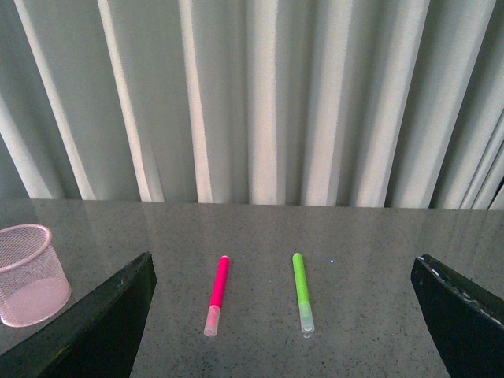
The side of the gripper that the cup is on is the left.
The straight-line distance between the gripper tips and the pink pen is 13.4 in.
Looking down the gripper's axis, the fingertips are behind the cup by 7.5 in.
